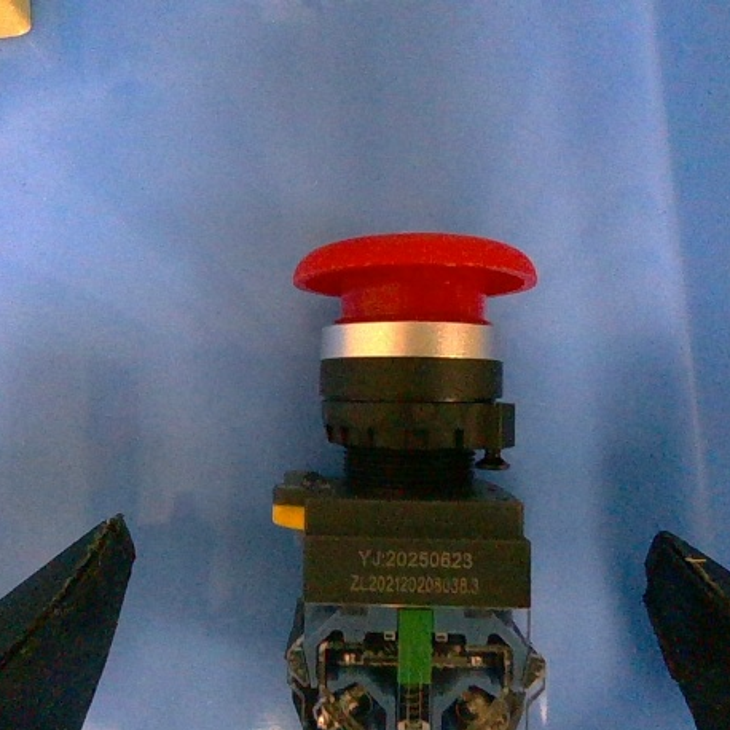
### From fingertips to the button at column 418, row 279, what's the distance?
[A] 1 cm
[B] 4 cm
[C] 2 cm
B

